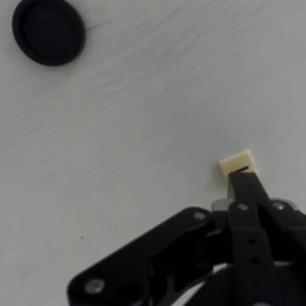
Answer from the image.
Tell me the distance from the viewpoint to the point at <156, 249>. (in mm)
101 millimeters
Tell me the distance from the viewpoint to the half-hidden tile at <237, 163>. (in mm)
174 millimeters
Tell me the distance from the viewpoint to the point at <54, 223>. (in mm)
191 millimeters
